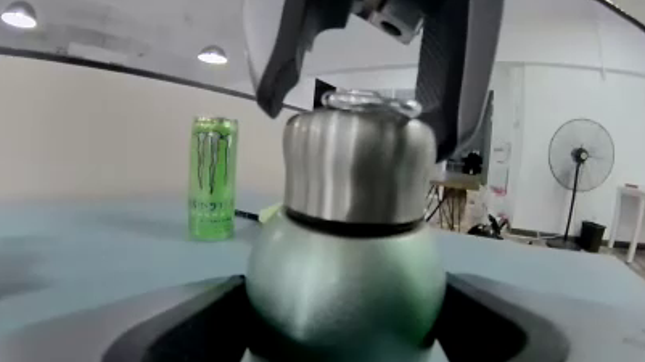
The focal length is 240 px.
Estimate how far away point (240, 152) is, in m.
0.647
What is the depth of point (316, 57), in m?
4.124
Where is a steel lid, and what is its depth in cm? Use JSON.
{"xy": [356, 168], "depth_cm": 7.6}
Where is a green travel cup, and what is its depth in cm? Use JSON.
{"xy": [343, 308], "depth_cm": 7.2}
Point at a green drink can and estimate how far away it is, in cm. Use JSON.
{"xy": [209, 174], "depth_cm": 25.0}
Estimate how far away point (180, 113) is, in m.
0.493
